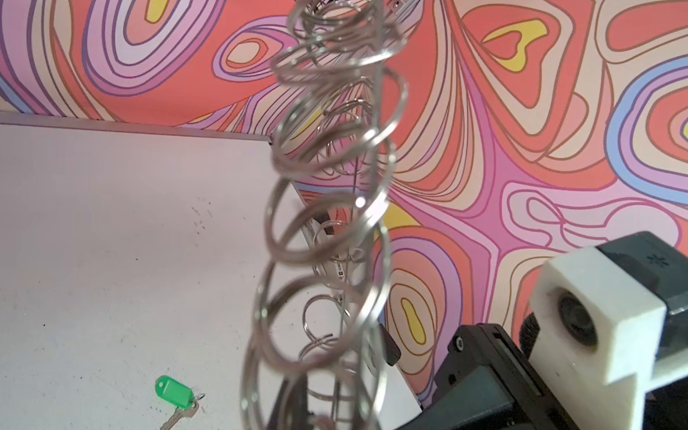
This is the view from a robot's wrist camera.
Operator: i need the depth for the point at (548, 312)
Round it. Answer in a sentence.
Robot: The point at (548, 312) lies at roughly 16 centimeters from the camera.
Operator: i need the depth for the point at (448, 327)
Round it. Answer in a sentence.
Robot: The point at (448, 327) lies at roughly 85 centimeters from the camera.
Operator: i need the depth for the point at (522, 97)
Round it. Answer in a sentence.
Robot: The point at (522, 97) lies at roughly 73 centimeters from the camera.
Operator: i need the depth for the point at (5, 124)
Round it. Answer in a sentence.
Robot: The point at (5, 124) lies at roughly 49 centimeters from the camera.
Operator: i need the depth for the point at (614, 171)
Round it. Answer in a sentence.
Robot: The point at (614, 171) lies at roughly 68 centimeters from the camera.
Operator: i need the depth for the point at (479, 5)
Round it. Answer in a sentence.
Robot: The point at (479, 5) lies at roughly 75 centimeters from the camera.
